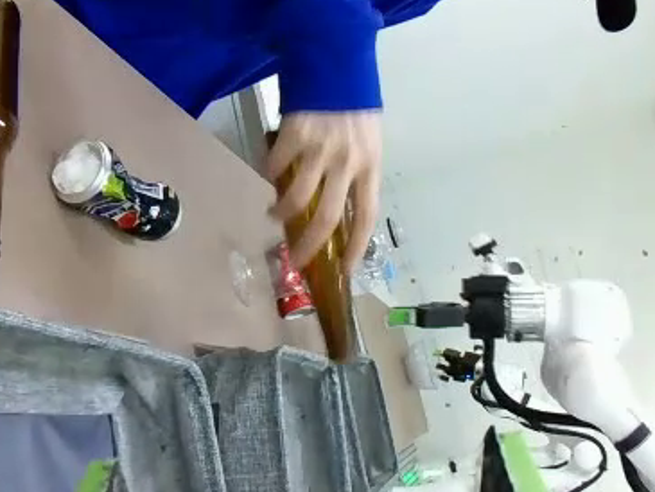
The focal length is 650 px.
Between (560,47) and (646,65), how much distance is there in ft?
1.78

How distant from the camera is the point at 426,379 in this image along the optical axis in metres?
2.99

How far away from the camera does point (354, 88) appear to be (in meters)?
0.46

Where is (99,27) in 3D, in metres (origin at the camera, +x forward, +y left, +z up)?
(0.666, 0.249, 0.245)

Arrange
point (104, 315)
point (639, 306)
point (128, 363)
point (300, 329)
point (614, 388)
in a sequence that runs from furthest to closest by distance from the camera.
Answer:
point (639, 306), point (300, 329), point (614, 388), point (104, 315), point (128, 363)

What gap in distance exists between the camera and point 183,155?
0.79m

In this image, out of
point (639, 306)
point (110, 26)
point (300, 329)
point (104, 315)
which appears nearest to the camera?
point (104, 315)

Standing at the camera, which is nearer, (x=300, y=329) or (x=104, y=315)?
(x=104, y=315)

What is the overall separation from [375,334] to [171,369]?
1.97 meters

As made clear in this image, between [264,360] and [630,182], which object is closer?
[264,360]

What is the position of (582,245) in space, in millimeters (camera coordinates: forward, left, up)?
(3472, -1430, 19)

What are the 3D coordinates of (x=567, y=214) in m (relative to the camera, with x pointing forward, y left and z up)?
(3.520, -1.360, 0.189)

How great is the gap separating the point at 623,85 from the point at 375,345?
6.569 feet

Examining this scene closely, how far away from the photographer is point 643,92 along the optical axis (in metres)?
3.19

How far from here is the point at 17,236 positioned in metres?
0.43

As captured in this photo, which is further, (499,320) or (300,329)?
(300,329)

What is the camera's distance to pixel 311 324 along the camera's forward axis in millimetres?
1144

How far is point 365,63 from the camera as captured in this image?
0.47 meters

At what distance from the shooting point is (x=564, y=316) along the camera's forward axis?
848mm

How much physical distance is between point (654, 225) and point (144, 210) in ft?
11.26

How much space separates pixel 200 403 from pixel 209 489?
0.224ft

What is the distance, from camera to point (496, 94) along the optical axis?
3.20m

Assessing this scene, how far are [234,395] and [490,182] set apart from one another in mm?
3342
